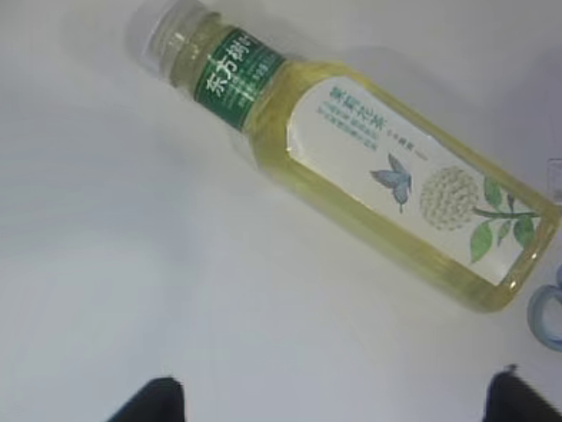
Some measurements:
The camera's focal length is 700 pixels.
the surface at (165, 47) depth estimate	34 centimeters
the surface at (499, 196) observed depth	31 centimeters
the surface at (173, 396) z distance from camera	11 centimeters
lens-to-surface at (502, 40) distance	38 centimeters
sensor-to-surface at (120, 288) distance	36 centimeters
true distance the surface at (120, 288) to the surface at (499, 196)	19 centimeters
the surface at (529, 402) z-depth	10 centimeters
